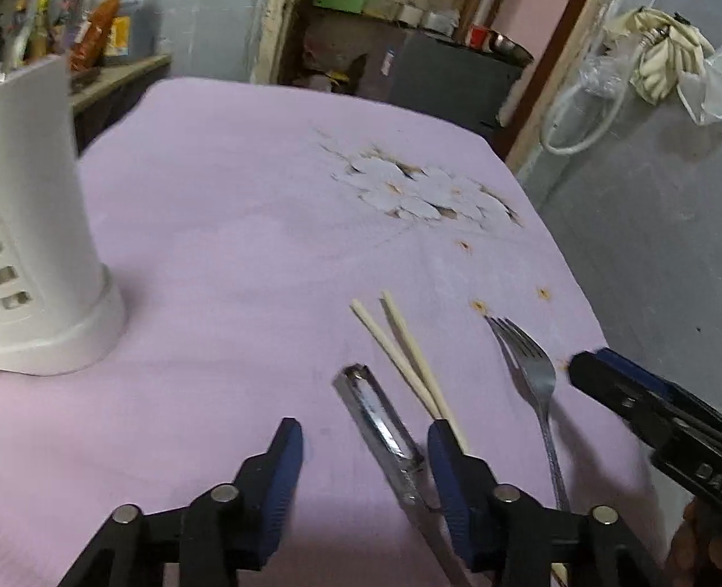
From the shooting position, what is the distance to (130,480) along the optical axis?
0.10 m

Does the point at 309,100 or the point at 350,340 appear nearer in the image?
the point at 350,340

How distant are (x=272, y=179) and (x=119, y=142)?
0.17 meters

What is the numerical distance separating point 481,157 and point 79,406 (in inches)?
18.67

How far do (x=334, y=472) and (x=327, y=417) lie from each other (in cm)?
2.4

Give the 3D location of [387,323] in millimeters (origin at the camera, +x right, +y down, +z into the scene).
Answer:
(14, 16, 179)

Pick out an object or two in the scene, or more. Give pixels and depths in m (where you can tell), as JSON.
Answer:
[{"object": "metal peeler", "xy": [382, 432], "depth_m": 0.136}, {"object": "table", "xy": [236, 185], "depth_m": 0.239}, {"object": "white slotted utensil holder", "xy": [17, 252]}, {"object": "steel fork", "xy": [531, 376], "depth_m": 0.171}]

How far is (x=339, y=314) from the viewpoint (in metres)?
0.18

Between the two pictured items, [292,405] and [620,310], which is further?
[620,310]

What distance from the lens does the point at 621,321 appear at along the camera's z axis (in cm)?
60.0

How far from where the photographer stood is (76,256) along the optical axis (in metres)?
0.10

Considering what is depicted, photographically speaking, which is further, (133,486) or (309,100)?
(309,100)

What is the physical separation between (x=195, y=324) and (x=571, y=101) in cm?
95.0

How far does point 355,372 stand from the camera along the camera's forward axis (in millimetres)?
149

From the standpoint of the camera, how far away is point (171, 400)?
123 mm

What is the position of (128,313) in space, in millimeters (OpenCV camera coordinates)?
(-119, 6, 148)

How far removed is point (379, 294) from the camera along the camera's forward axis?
0.19 meters

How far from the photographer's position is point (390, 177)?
0.31 m
